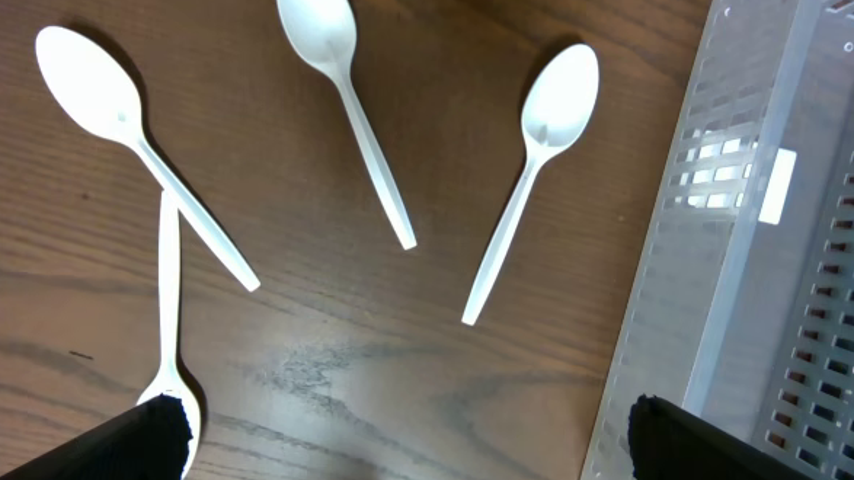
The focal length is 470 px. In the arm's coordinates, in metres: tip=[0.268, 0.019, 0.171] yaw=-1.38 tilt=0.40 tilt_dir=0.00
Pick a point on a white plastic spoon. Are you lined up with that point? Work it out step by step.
White plastic spoon: pixel (90, 86)
Where the gripper would land: (378, 292)
Error right in the image ~ -0.153 m
Error up in the image ~ 0.111 m
Image right, in the arm's axes = (cos(yaw), sin(yaw)) = (cos(-1.38), sin(-1.38)) = (0.190, -0.982)
Image up, in the arm's axes = (-sin(yaw), cos(yaw)) = (0.982, 0.190)
Move = error right * image right + error up * image up = -0.153 * (0.190, -0.982) + 0.111 * (0.982, 0.190) = (0.080, 0.171) m
Target = tip + move = (0.268, 0.019) + (0.080, 0.171) = (0.348, 0.190) m
Distance to move = sqrt(0.080**2 + 0.171**2) = 0.189 m
Lined up (within 0.02 m)? 0.189 >= 0.02, so no
